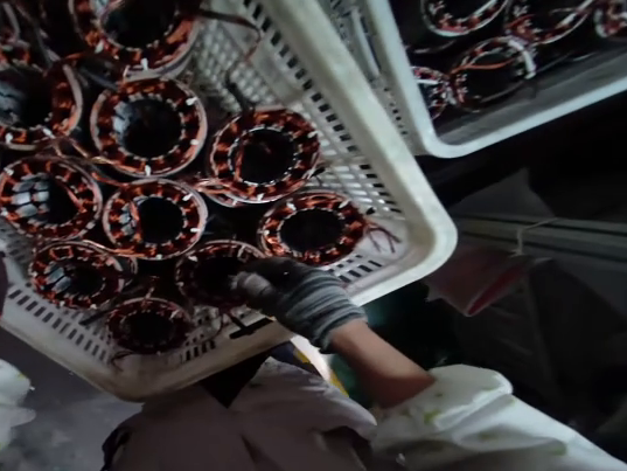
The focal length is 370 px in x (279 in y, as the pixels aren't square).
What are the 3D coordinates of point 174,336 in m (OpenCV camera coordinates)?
(-0.168, 0.168, 0.436)

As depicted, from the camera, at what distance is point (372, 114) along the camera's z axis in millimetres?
364

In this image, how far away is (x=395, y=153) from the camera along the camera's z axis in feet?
1.249

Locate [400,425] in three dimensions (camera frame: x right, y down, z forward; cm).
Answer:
(6.7, 18.8, 28.8)

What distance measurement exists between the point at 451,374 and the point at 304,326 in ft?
0.400

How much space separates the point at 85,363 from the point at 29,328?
83 mm

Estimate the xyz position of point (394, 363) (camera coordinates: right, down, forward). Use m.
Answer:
(0.063, 0.134, 0.315)

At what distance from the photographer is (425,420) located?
27.2 centimetres

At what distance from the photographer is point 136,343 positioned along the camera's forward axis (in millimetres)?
426

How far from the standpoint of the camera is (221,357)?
15.23 inches

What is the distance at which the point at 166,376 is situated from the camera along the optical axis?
37.9 cm

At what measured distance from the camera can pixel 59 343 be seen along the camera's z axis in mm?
332

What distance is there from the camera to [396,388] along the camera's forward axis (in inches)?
12.22

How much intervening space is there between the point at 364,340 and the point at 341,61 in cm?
27.9

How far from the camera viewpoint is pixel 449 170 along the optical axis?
1.040m
